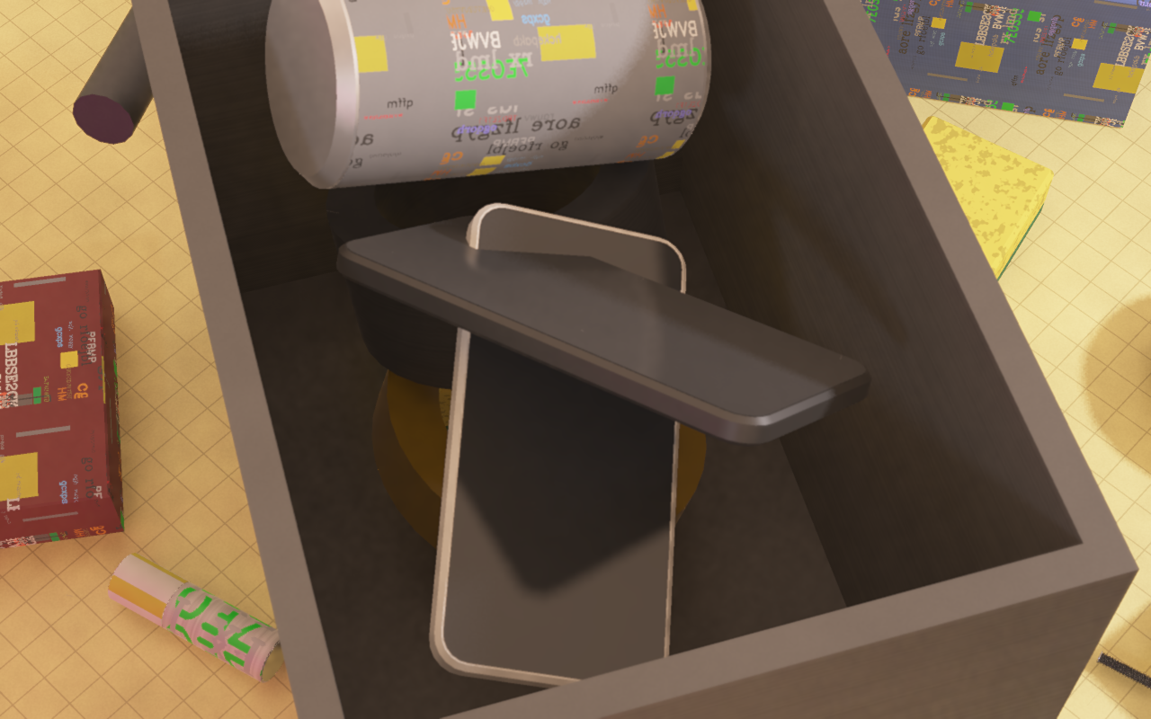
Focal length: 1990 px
How far is the can at pixel <481, 84> from where the picture was taken? (in centimeters) Reply in plain English.
The camera is 56.7 centimetres from the can at pixel <481, 84>.
What's the depth to the spot at pixel <409, 527>? (in centimeters) Reply in plain English.
72.2 centimetres or so.
which one is more distant the spot at pixel <396, 652> or the phone at pixel <614, 332>
Reply in plain English.
The spot at pixel <396, 652> is the more distant one.
Compute the depth of the battery at pixel <197, 616> in camera coordinates. (in centimeters) Reply in plain English.
Approximately 68.7 centimetres.
Out of the spot at pixel <448, 127> and the spot at pixel <1083, 299>, which one is the farther away? Reply in plain English.
The more distant is the spot at pixel <1083, 299>.
What's the range from the camera to the spot at pixel <264, 549>? (in centimeters) Reply in plain English.
The depth is 47.5 centimetres.
What's the camera depth reading for the spot at pixel <433, 288>? (in centimeters) Reply in plain English.
Roughly 54.1 centimetres from the viewpoint.
